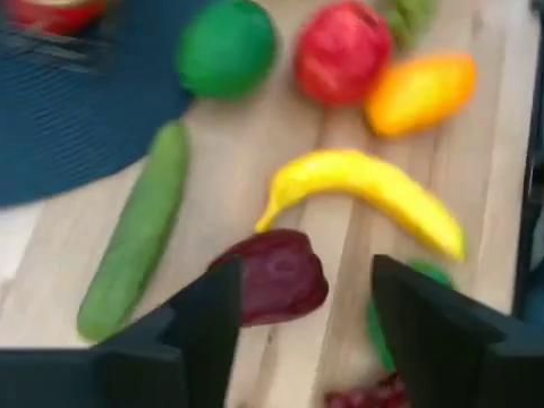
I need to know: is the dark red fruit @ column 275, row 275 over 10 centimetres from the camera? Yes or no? Yes.
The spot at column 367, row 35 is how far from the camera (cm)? 27.2
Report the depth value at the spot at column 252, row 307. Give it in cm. 23.8
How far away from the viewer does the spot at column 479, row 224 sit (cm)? 35.8
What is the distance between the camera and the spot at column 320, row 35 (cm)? 27.3
